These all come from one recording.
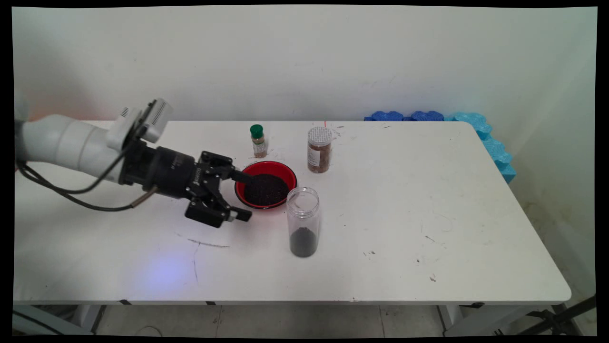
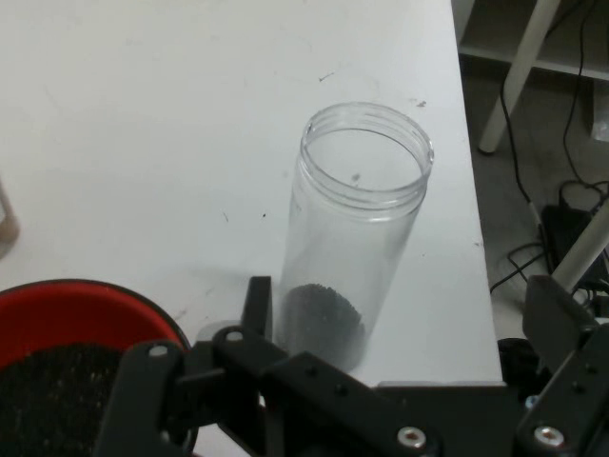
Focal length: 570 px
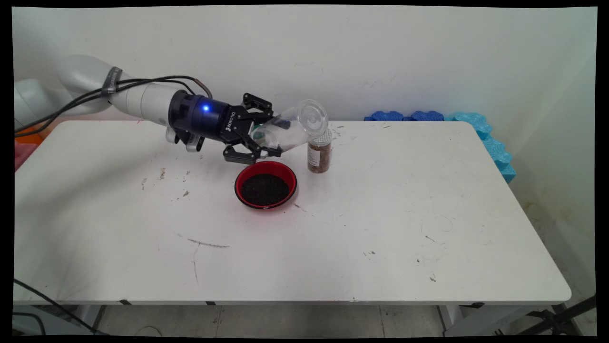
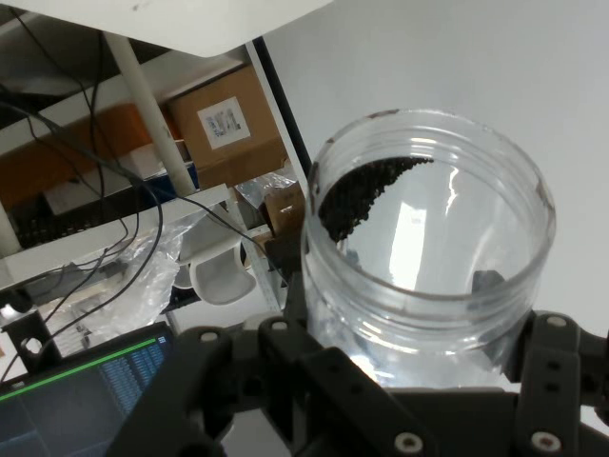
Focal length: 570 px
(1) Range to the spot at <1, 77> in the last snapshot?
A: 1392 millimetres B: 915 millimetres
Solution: A
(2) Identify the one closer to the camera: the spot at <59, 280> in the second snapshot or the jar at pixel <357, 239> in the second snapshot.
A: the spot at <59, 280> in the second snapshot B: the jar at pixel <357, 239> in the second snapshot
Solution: B
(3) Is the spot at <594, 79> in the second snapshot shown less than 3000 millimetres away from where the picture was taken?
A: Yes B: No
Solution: A
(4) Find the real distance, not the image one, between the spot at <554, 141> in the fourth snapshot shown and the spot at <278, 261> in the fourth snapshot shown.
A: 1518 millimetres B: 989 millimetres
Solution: B
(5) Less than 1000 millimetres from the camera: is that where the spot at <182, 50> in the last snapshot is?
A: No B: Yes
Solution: B
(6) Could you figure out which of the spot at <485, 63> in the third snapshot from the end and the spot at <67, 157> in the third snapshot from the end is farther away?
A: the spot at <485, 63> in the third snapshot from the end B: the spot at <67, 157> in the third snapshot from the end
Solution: A
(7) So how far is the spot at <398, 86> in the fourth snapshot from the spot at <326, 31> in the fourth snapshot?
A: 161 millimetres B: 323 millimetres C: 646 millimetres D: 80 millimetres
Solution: A
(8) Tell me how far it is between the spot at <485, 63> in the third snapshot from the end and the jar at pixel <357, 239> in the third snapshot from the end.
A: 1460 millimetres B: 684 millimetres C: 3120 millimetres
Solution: A
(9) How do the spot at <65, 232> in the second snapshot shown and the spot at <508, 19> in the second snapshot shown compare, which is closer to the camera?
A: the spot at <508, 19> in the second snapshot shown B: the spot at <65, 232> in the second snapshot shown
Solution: B
